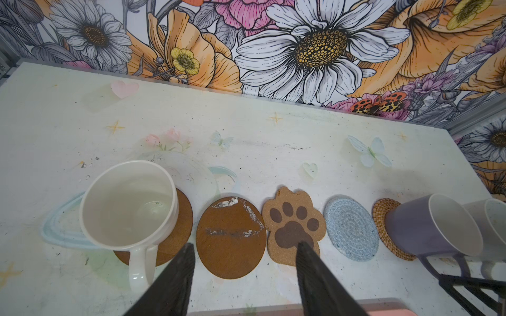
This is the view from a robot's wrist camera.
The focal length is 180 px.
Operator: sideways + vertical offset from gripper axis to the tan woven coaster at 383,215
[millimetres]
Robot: 271 millimetres right, 177 millimetres down
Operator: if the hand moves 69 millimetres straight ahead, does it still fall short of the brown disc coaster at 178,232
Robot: Yep
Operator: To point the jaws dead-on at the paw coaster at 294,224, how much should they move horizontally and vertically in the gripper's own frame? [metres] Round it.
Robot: 0.08 metres right, 0.15 metres down
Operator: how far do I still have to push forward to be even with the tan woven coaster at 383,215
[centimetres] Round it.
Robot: ~20 centimetres
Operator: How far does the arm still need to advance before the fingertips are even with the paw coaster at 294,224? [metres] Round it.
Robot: ~0.16 metres
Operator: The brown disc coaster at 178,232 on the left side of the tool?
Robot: Yep
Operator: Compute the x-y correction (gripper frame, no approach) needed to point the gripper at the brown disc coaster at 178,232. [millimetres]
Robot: 100 millimetres left, 124 millimetres down
